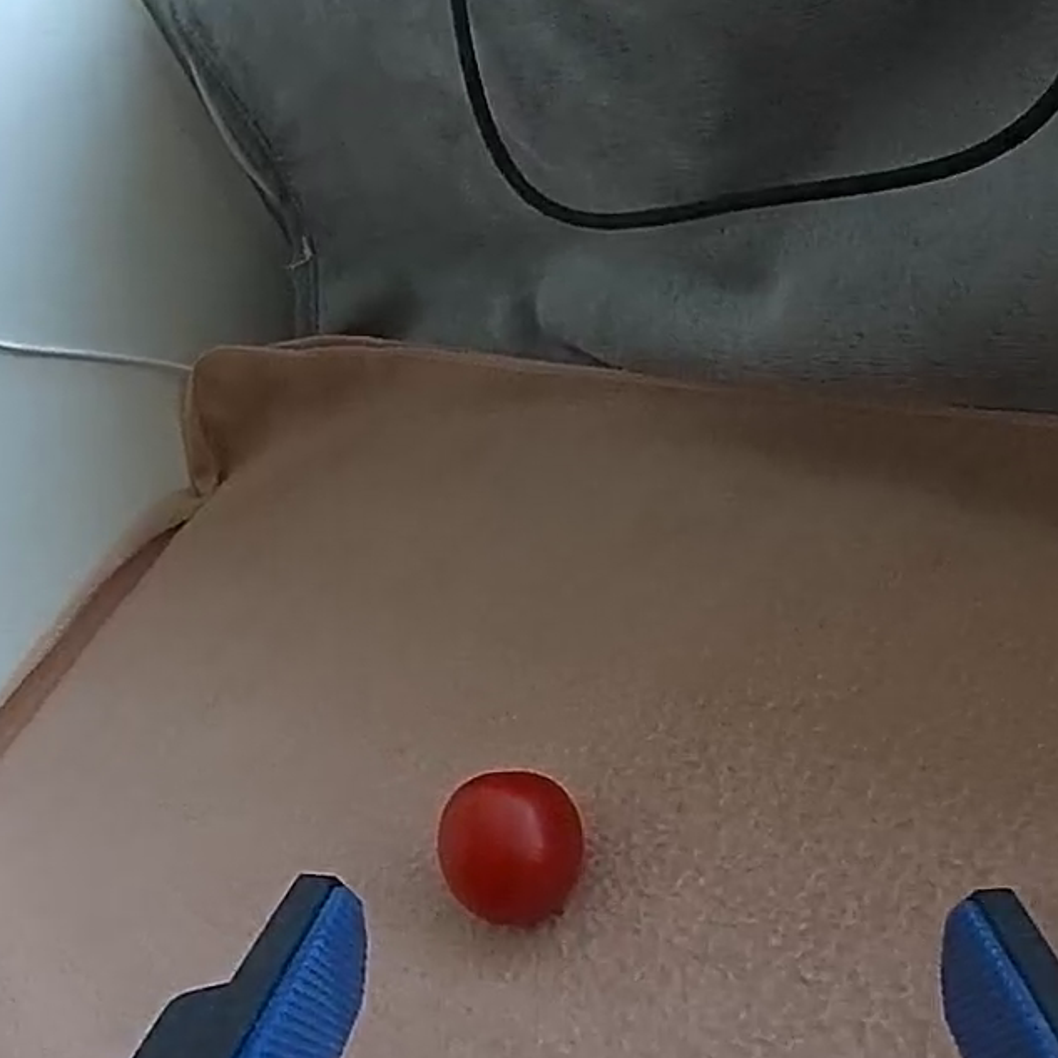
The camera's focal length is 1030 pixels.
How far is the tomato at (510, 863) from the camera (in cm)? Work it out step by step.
True size ~ 3.3 cm
Edges: (510, 771), (510, 925)
Size in pixels = 925 - 771 = 154 px
Distance from the camera = focal length * true size / size in pixels = 1030 * 3.3 / 154 = 22.1 cm
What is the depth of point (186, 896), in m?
0.26
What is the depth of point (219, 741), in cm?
29.7
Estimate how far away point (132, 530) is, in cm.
38.5
